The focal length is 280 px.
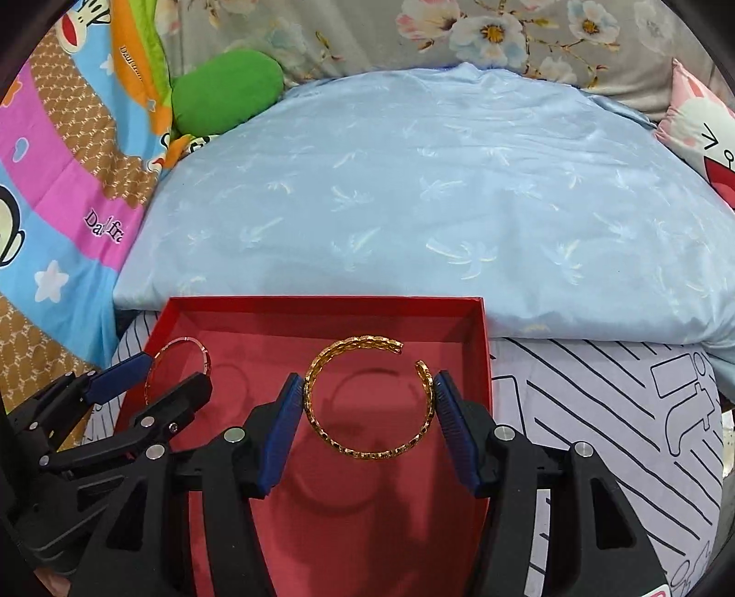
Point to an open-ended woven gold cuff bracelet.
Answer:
(368, 397)

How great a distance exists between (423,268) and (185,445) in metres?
0.223

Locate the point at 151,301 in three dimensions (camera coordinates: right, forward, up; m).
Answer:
(-0.223, 0.229, 0.007)

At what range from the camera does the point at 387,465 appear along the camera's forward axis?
0.480ft

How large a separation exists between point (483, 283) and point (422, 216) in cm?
8.0

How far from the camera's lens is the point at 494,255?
0.182 meters

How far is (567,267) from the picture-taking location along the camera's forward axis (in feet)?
0.538

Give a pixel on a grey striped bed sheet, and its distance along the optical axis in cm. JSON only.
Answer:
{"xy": [597, 391], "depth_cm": 14.0}

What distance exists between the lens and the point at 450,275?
0.180 m

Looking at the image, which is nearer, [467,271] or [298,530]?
[298,530]

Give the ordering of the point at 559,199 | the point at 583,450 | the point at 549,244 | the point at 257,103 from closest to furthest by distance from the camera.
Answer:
1. the point at 583,450
2. the point at 549,244
3. the point at 559,199
4. the point at 257,103

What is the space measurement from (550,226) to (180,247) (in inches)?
14.12

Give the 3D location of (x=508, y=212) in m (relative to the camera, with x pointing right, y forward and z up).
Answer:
(0.115, 0.205, 0.080)

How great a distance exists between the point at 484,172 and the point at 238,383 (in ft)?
0.955

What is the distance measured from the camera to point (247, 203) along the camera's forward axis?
0.282 meters

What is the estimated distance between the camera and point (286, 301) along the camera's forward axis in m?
0.175

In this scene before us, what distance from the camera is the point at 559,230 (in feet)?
0.610

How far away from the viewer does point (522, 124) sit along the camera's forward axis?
0.328 m

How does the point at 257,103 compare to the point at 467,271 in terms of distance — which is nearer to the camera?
the point at 467,271
